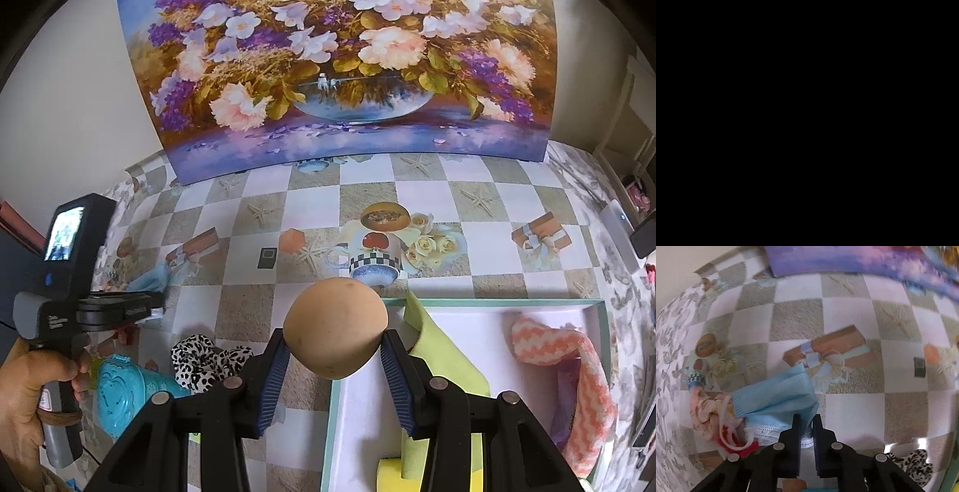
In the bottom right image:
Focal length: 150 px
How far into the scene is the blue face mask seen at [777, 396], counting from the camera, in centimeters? Somewhere near 12.9 cm.
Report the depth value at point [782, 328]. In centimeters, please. Somewhere near 17.3 cm.
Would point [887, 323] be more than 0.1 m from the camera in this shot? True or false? true
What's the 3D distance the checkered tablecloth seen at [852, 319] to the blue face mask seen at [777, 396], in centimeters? Approximately 12.5 cm.
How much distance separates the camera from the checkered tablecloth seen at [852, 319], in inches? 6.4 in from the camera.
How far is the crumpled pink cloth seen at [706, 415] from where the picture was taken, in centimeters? Estimated at 13.3 cm.
